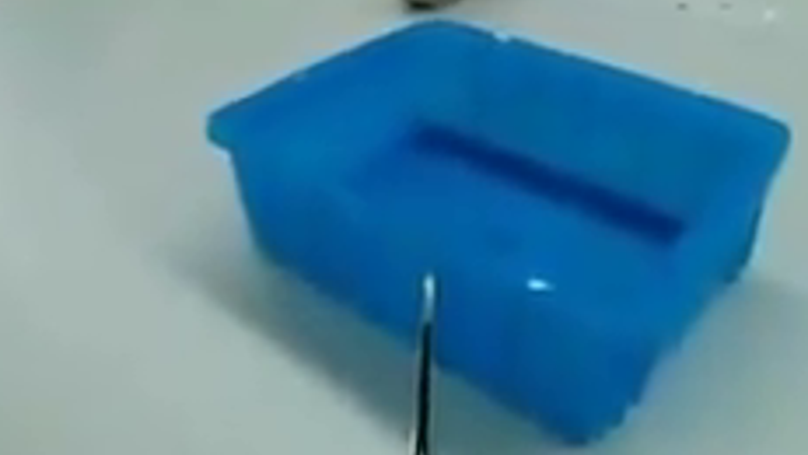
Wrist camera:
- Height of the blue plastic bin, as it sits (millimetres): 51
